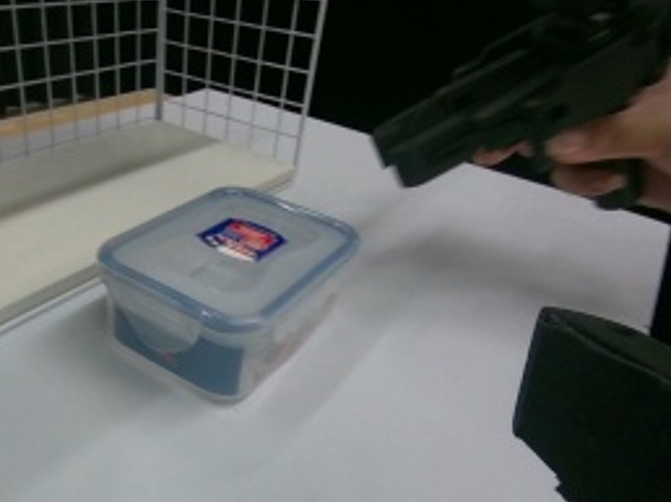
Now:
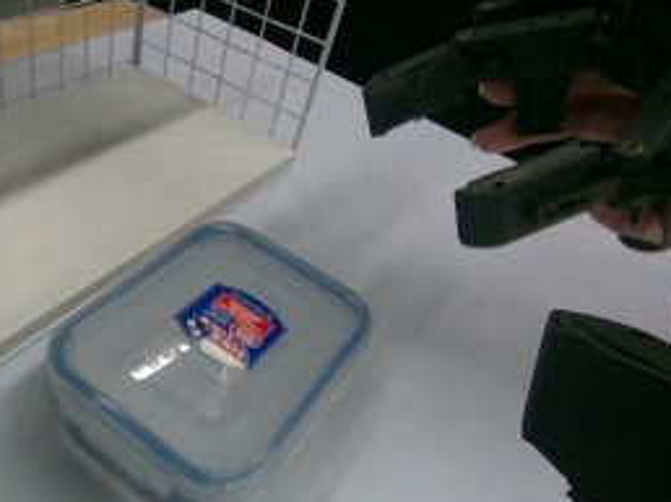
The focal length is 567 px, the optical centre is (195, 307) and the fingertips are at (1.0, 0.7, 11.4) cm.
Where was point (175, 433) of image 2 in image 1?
[200, 294]
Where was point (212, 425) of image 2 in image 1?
[230, 290]
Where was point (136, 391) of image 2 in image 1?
[169, 273]
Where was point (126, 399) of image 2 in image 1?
[160, 277]
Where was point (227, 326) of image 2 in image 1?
[239, 239]
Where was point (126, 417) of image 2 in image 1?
[160, 286]
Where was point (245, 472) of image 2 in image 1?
[258, 315]
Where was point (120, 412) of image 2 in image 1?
[156, 283]
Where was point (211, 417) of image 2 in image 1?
[229, 286]
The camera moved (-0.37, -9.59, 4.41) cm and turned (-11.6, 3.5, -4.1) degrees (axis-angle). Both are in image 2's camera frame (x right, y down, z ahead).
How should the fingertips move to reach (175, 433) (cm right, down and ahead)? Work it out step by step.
Match in image 1: (200, 294)
Lens distortion: small
With the camera's turn undone = (200, 294) rotated by (11.6, -3.5, 4.1) degrees = (170, 176)
Parallax in y = 176 - 433 = -257 px
Pixels from centre = 176 - 307 = -131 px
Depth = (focal length × move down - pixels from centre × move ahead) / parallax = (567 × (-9.59) - (-131) × 4.41) / (-257) = (-5437.53 - (-577.71)) / (-257) = -4859.82 / (-257) = 18.9 cm
Right of the camera = (x - centre x) × depth / focal length = (175 - 195) × 18.9 / 567 = -0.7 cm
Down from the camera = (y - centre y) × depth / focal length = (433 - 307) × 18.9 / 567 = 4.2 cm
From the fingertips = (right, down, depth) - fingertips = (-0.7, 4.2, 18.9) - (1.0, 0.7, 11.4) = (-1.7, 3.5, 7.5) cm
Would the fingertips close on that exact spot? no
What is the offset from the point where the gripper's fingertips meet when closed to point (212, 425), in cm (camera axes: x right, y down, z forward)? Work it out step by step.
Match in image 1: (230, 290)
Lens distortion: small
With the camera's turn undone = (230, 290) rotated by (11.6, -3.5, 4.1) degrees = (201, 174)
Parallax in y = 174 - 425 = -251 px
Pixels from centre = 174 - 307 = -133 px
Depth = (focal length × move down - pixels from centre × move ahead) / parallax = (567 × (-9.59) - (-133) × 4.41) / (-251) = (-5437.53 - (-586.53)) / (-251) = -4851 / (-251) = 19.3 cm
Right of the camera = (x - centre x) × depth / focal length = (212 - 195) × 19.3 / 567 = 0.6 cm
Down from the camera = (y - centre y) × depth / focal length = (425 - 307) × 19.3 / 567 = 4.0 cm
From the fingertips = (right, down, depth) - fingertips = (0.6, 4.0, 19.3) - (1.0, 0.7, 11.4) = (-0.4, 3.3, 7.9) cm
Would the fingertips close on that exact spot? no
